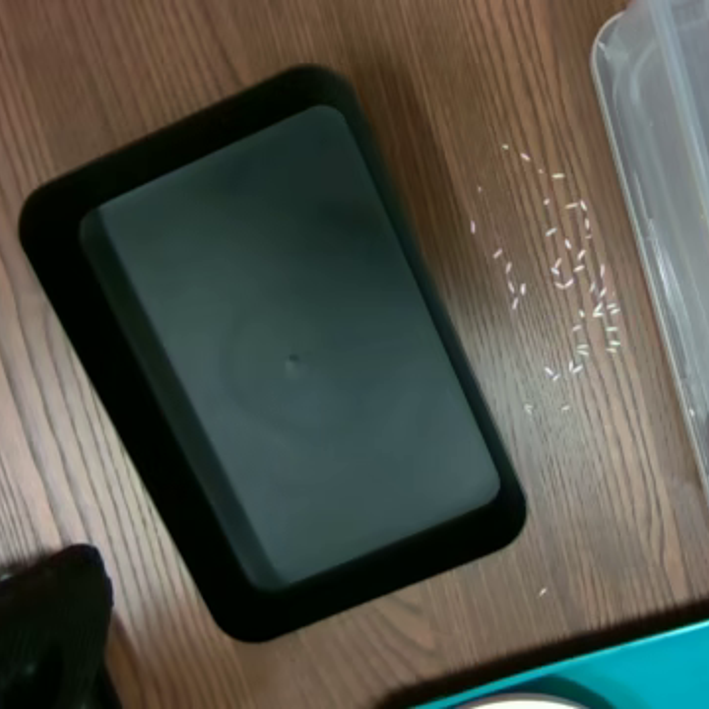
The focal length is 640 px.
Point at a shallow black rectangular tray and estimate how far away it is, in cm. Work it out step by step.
Position in the image: (264, 603)
Edges: (170, 126), (369, 597)
Apparent size = sqrt((369 - 170)^2 + (597 - 126)^2) = 511 px
Actual size ≈ 28.8 cm
Depth = focal length * actual size / apparent size = 640 * 28.8 / 511 = 36.1 cm
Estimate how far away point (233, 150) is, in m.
0.353
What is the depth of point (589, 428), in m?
0.376
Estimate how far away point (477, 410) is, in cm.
37.5
